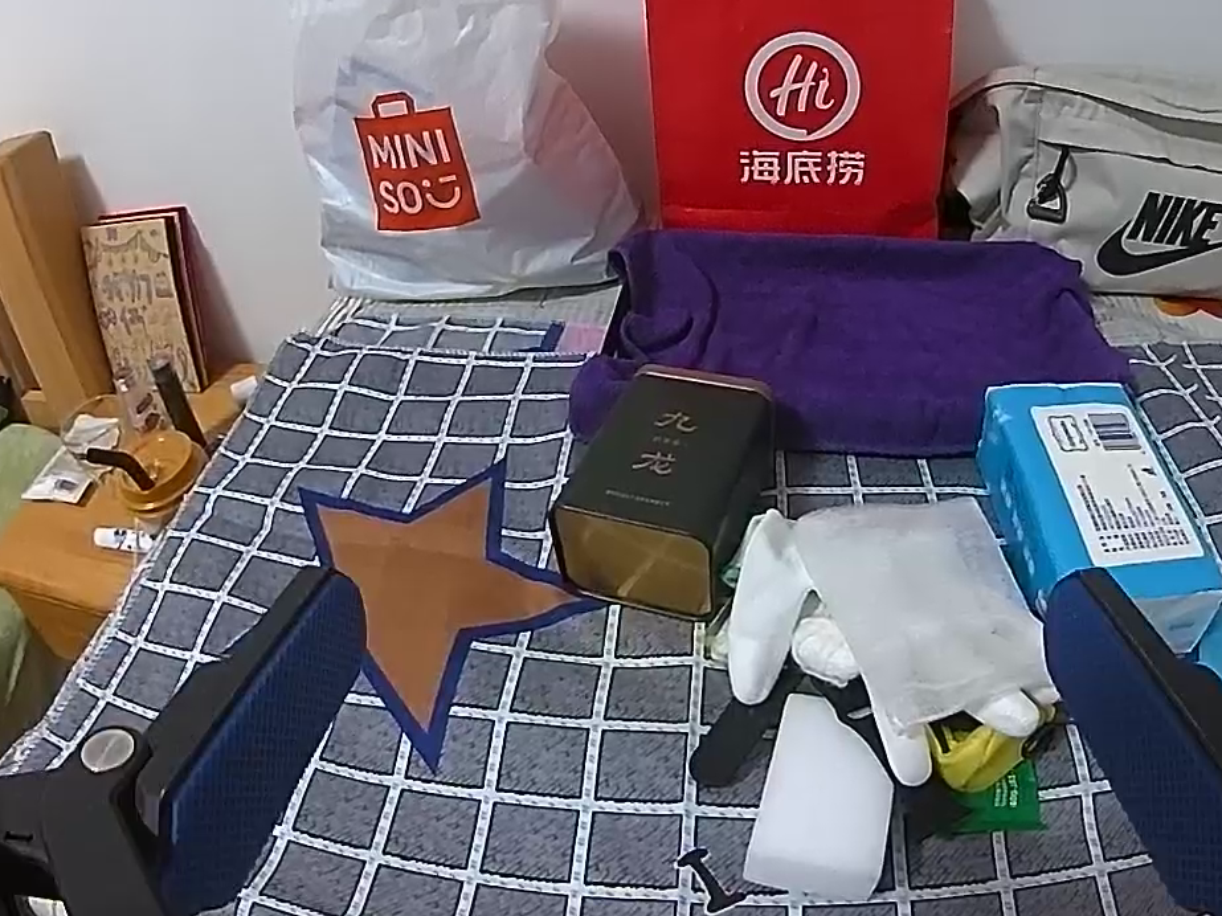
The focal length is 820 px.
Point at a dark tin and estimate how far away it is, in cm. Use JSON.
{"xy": [669, 483], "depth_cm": 37.3}
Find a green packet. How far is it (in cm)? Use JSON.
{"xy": [993, 801], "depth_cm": 28.6}
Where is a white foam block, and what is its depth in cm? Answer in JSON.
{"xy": [821, 801], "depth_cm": 26.8}
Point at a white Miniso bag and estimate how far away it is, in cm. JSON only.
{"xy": [444, 99], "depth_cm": 50.6}
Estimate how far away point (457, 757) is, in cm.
31.3
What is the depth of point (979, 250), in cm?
62.2
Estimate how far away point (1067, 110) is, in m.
0.58
